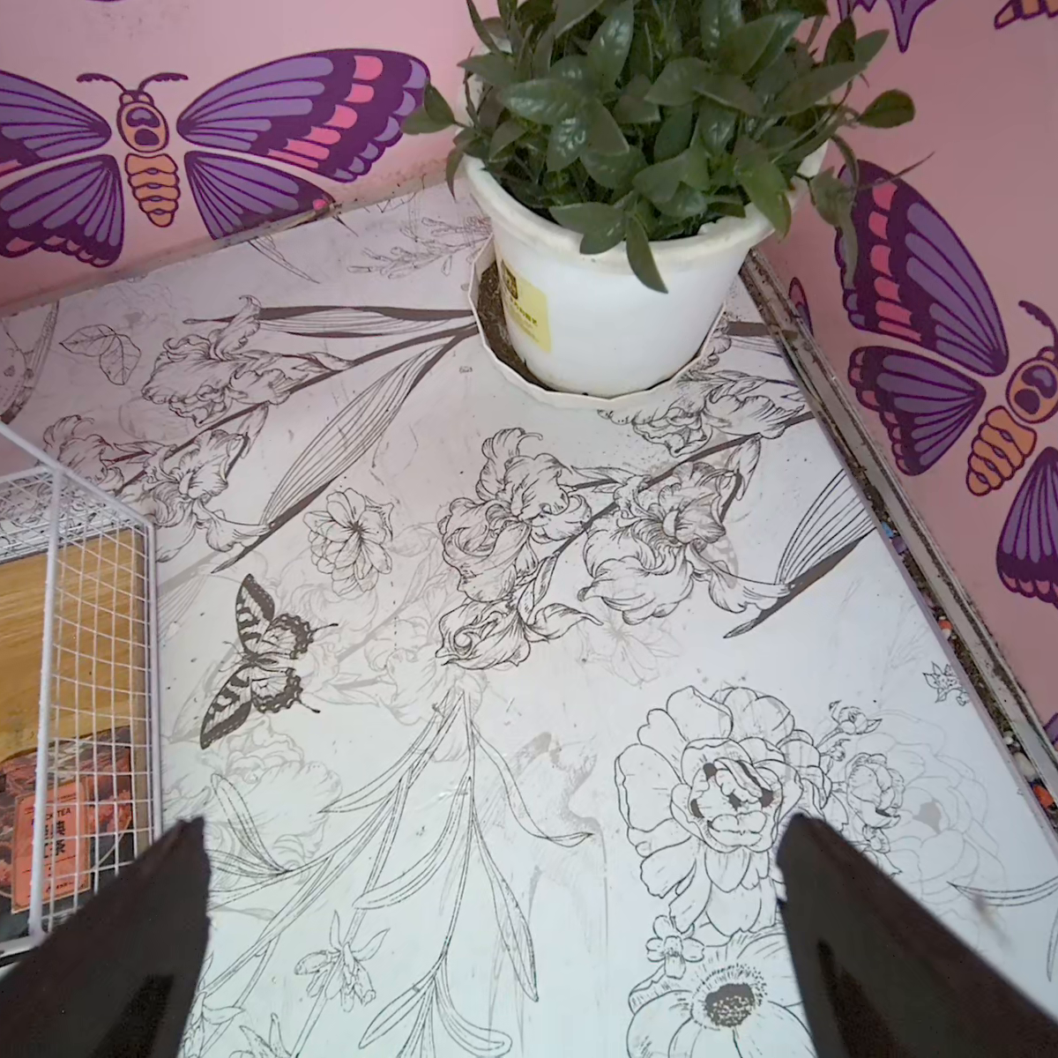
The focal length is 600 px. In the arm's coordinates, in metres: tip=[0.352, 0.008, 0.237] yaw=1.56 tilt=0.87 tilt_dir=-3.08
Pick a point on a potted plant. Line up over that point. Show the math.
Potted plant: at (664, 122)
Where the gripper would land: (531, 814)
Offset right in the image ~ 0.057 m
Offset up in the image ~ 0.224 m
Image right, in the arm's axes = (cos(yaw), sin(yaw)) = (cos(1.56), sin(1.56)) = (0.011, 1.000)
Image up, in the arm's axes = (-sin(yaw), cos(yaw)) = (-1.000, 0.011)
Move = offset right * image right + offset up * image up = 0.057 * (0.011, 1.000) + 0.224 * (-1.000, 0.011) = (-0.223, 0.059) m
New position = tip + move = (0.352, 0.008) + (-0.223, 0.059) = (0.129, 0.067) m
Distance to move = sqrt((-0.223)**2 + 0.059**2) = 0.231 m
Lined up already (within 0.02 m)? 0.231 >= 0.02, so no
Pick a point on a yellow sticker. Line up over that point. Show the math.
Yellow sticker: at (529, 310)
Where the gripper would land: (531, 814)
Offset right in the image ~ 0.003 m
Offset up in the image ~ 0.237 m
Image right, in the arm's axes = (cos(yaw), sin(yaw)) = (cos(1.56), sin(1.56)) = (0.011, 1.000)
Image up, in the arm's axes = (-sin(yaw), cos(yaw)) = (-1.000, 0.011)
Move = offset right * image right + offset up * image up = 0.003 * (0.011, 1.000) + 0.237 * (-1.000, 0.011) = (-0.237, 0.006) m
New position = tip + move = (0.352, 0.008) + (-0.237, 0.006) = (0.115, 0.014) m
Distance to move = sqrt((-0.237)**2 + 0.006**2) = 0.237 m
Lined up already (within 0.02 m)? 0.237 >= 0.02, so no
